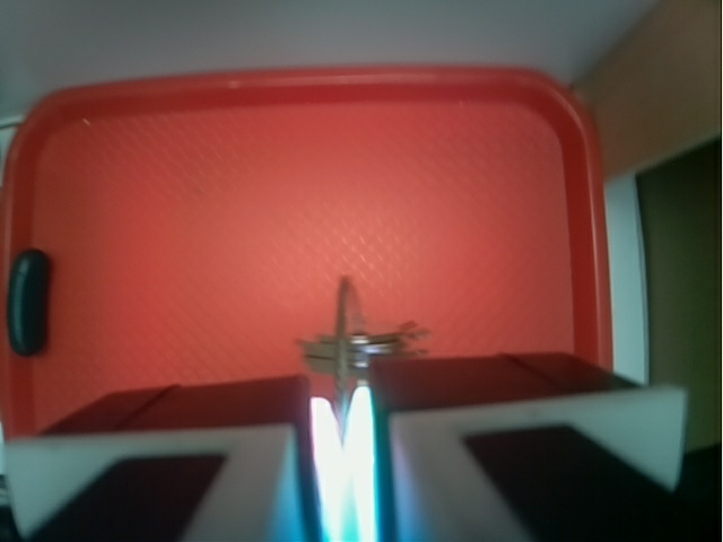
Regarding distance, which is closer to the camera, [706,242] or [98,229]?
[706,242]

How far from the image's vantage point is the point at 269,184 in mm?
250

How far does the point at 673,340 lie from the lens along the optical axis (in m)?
0.22

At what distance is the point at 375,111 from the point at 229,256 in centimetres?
14.0

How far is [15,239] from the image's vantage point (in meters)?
0.24

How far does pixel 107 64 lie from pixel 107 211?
100 mm

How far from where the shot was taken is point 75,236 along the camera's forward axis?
25.0cm

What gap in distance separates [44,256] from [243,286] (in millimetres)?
139

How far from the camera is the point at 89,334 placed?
0.25 metres

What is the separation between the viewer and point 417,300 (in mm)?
244

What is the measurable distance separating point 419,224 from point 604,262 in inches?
4.69

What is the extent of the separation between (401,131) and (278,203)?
0.10 meters

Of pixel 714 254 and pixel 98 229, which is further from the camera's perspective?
pixel 98 229

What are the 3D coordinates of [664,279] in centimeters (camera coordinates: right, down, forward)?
(21.1, 0.2, 22.9)

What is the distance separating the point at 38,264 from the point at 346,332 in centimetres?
21.2

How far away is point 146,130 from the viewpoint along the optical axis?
0.833 feet

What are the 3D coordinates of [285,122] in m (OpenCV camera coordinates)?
(-0.040, -0.105, 0.253)

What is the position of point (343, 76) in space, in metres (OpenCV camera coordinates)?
(0.000, -0.134, 0.246)

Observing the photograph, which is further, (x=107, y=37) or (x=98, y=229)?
(x=98, y=229)

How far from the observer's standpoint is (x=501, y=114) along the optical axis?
0.825 feet

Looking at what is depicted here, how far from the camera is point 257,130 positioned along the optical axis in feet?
0.83
